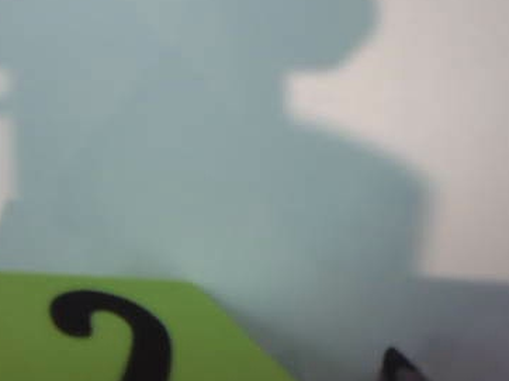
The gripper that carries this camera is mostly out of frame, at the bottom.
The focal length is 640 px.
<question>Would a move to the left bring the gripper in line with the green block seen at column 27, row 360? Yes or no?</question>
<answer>yes</answer>
